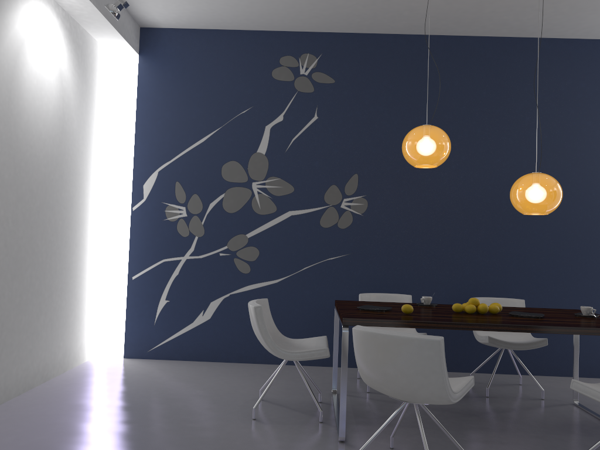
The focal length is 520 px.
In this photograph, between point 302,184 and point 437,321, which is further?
point 302,184

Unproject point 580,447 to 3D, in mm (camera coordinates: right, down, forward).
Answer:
(1803, 1430, 3334)

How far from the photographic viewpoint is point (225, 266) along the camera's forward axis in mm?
5411

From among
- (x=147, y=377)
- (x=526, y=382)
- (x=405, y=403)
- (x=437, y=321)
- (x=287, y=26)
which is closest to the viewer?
(x=405, y=403)

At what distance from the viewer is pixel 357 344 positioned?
2813 mm

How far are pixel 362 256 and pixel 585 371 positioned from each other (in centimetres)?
254

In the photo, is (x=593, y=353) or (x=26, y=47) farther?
(x=593, y=353)

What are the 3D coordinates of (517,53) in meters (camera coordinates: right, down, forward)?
(2.28, -1.79, 5.44)

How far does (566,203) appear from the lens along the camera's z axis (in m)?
5.36

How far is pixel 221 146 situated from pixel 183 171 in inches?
19.1

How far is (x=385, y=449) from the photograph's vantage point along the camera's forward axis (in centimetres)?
319

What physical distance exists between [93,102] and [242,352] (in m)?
2.93

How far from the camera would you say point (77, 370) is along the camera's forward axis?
4825mm

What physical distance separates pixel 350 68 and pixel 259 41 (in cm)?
100

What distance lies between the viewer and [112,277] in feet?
18.8

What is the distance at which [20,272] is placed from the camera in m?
3.97

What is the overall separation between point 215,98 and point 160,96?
587mm

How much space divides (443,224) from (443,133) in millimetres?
1796

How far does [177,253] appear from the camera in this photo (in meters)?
5.43

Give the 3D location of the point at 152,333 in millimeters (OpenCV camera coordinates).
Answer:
(-1538, 1130, 5400)

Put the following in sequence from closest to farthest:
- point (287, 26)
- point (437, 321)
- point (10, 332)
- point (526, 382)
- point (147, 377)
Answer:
point (437, 321) < point (10, 332) < point (147, 377) < point (526, 382) < point (287, 26)

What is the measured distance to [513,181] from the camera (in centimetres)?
538

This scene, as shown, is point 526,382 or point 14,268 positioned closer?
point 14,268
